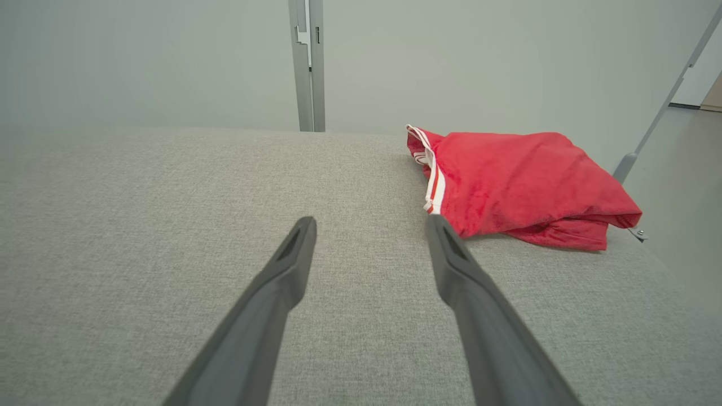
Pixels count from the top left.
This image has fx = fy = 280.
The true length of the red garment, not its pixel size, is 0.202 m.
